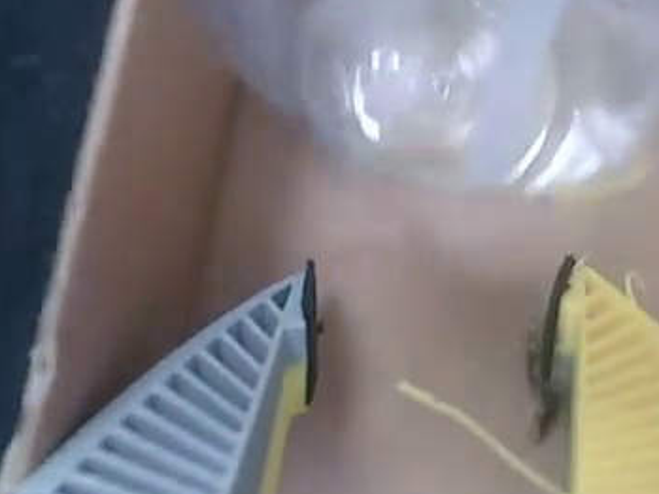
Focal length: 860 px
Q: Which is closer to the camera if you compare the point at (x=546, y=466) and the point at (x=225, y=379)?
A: Going with the point at (x=225, y=379).
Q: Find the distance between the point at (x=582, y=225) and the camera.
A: Around 13.0 centimeters.
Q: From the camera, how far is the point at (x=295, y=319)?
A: It's 11.5 centimeters away.
